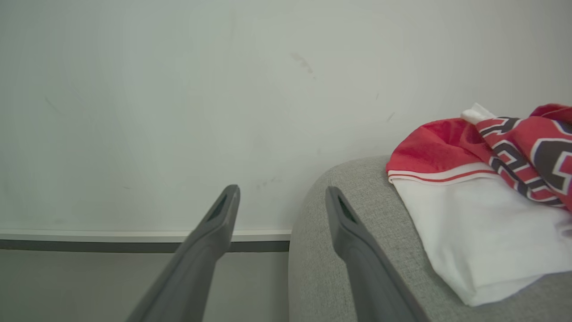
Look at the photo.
The spot at 146,279 from the seat @ 371,188, distance?
Options: 824 mm | 523 mm
523 mm
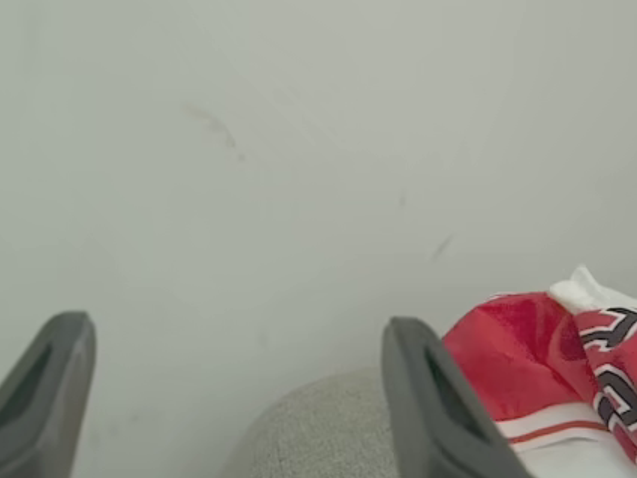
The spot at 543,322 from the spot at 167,190, distance?
Options: 472 mm | 240 mm
240 mm
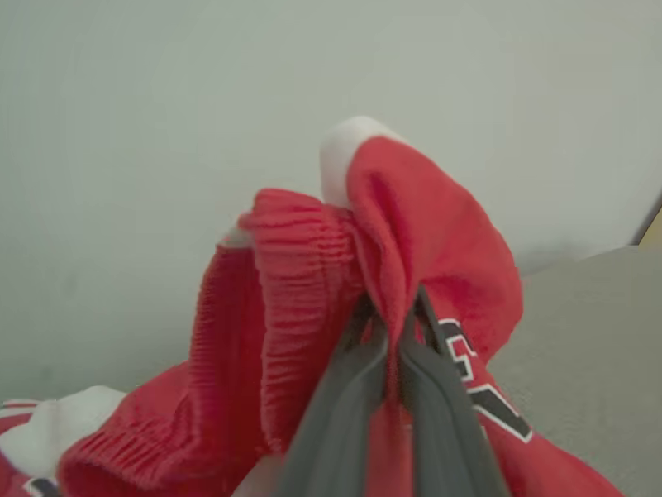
The spot at 82,165 from the spot at 101,283, distance?
Options: 35 mm | 153 mm | 94 mm | 58 mm
94 mm
